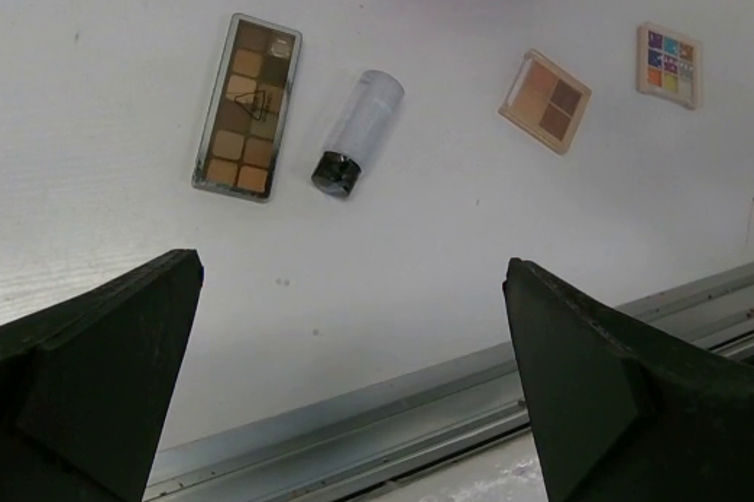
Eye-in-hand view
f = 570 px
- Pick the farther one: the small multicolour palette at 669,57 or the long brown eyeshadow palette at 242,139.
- the small multicolour palette
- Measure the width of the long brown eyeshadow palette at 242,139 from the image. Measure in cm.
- 5.1 cm
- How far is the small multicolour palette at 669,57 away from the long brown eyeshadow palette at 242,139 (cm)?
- 41.7 cm
